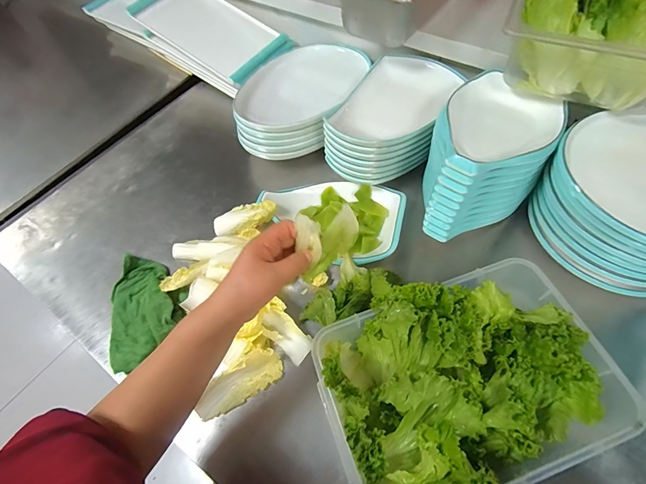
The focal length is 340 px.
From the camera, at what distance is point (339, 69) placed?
77.0 centimetres

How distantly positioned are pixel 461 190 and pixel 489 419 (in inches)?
11.13

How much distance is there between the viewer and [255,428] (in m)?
0.48

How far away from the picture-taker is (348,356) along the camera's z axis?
48.3 cm

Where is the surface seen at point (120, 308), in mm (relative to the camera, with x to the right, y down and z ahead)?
(-338, 111, 572)

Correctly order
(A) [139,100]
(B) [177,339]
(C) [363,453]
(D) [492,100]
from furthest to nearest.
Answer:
(A) [139,100] → (D) [492,100] → (C) [363,453] → (B) [177,339]

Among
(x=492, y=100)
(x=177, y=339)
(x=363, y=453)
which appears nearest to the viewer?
(x=177, y=339)

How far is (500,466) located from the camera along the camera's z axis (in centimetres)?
38.6

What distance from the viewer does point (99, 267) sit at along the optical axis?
0.63m

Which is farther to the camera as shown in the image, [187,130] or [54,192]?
[187,130]

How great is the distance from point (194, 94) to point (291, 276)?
2.599ft

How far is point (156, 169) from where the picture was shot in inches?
30.00

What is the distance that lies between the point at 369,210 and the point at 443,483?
1.383ft

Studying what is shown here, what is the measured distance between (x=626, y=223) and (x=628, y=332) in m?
0.23

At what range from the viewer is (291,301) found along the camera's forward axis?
0.58 m

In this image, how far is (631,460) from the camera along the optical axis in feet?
1.40

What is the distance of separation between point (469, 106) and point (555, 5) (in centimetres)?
16.9

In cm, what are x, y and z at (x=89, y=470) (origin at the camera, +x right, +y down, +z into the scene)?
(-15.8, 15.5, 23.1)

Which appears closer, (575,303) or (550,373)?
(550,373)

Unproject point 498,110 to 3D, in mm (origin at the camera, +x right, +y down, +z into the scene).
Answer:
(298, -224, 582)

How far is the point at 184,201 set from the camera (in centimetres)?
71.0

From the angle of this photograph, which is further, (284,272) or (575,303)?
(575,303)

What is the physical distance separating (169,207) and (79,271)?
0.20m
